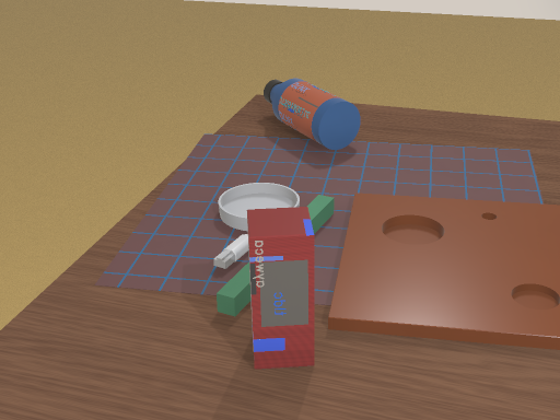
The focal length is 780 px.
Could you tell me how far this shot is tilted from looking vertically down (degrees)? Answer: 63
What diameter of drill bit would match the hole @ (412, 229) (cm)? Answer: 5.4
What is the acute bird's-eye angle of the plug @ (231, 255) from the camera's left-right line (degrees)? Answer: 61
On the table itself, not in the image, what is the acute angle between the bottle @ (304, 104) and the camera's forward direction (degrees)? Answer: 30
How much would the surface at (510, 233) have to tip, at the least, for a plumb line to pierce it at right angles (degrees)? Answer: 0
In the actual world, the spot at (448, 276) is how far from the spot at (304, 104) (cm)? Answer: 32.8
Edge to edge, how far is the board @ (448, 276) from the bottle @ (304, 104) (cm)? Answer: 12.4
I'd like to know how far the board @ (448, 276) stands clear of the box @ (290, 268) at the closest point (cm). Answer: 1.5
